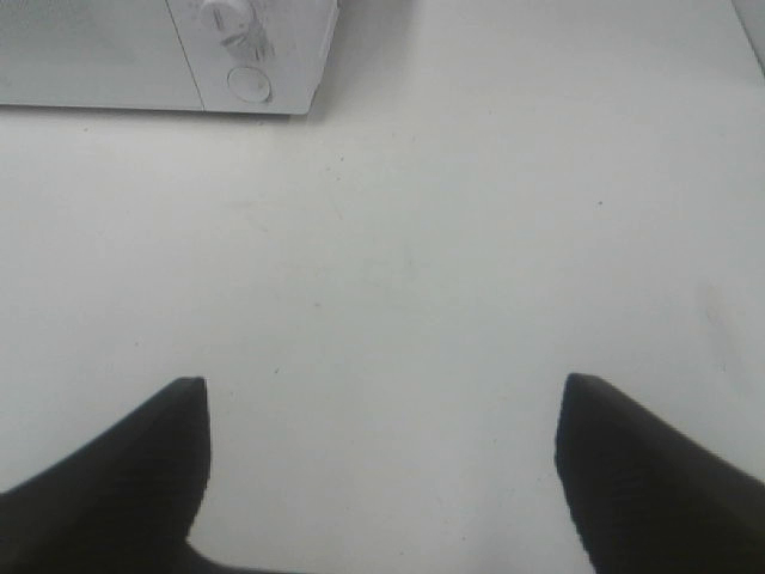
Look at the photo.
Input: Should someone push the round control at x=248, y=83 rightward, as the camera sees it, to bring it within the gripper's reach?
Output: yes
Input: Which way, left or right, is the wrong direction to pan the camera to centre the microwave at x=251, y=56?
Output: right
